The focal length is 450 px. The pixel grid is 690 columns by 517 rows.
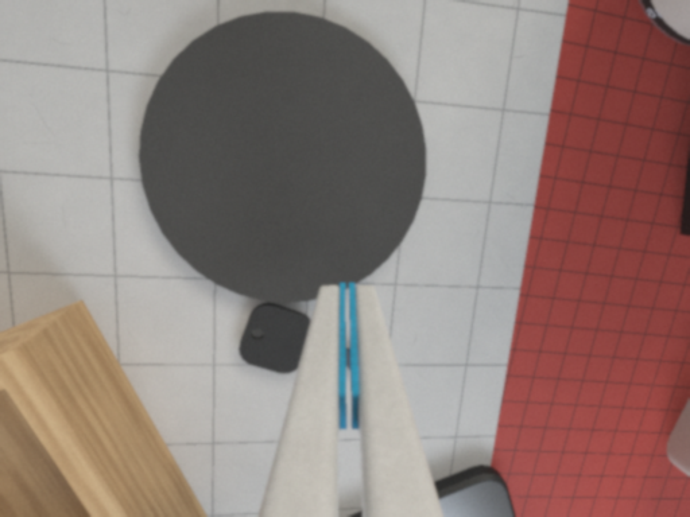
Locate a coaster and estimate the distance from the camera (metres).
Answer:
(282,156), 0.134 metres

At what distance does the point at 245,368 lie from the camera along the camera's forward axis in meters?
0.15

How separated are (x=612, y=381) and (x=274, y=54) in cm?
17.2

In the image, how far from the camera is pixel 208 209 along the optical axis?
13.4 cm

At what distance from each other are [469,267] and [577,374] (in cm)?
6.6

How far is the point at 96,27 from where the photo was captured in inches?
4.84

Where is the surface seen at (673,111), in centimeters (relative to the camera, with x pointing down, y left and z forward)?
(-5.1, -11.3, 15.5)

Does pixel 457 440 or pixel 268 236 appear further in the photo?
pixel 457 440

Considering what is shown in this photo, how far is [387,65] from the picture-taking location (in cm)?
13.2

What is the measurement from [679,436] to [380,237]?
0.506 ft

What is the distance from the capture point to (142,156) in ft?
0.42

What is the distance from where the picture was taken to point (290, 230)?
5.49 inches

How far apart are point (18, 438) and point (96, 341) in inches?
1.69

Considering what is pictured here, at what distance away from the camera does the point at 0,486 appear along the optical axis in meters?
0.15

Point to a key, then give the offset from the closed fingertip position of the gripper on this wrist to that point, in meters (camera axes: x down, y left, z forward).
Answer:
(276, 338), offset (0.017, 0.023, 0.046)

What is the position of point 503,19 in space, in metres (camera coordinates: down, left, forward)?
(-0.074, -0.049, 0.138)

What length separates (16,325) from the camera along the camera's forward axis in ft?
0.45

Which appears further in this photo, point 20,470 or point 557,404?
point 557,404
